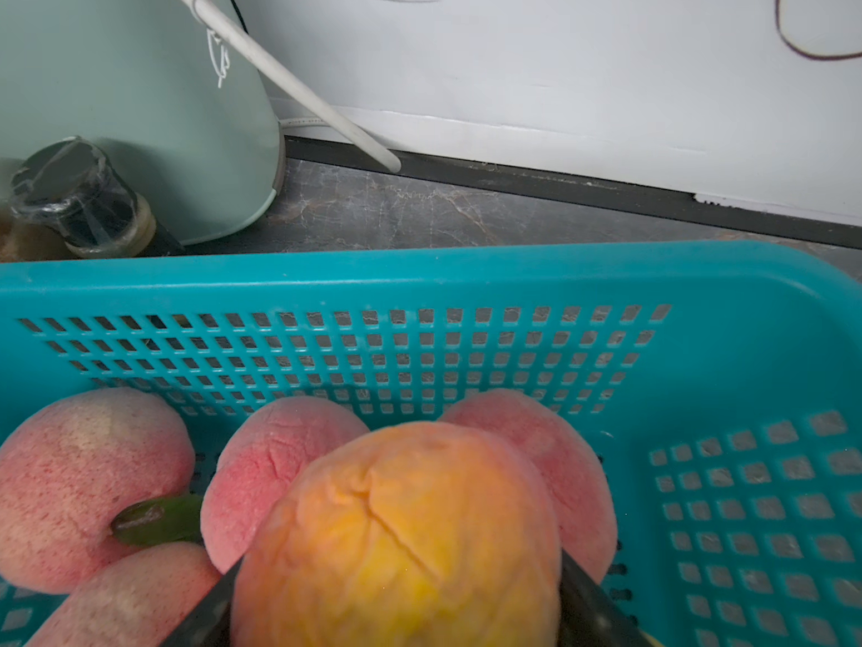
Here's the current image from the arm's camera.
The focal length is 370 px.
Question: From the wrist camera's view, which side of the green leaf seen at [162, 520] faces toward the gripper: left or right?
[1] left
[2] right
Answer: 2

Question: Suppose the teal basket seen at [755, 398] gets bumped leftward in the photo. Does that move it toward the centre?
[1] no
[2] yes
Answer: 2

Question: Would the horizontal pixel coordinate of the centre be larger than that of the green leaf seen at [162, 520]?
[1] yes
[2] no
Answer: 1

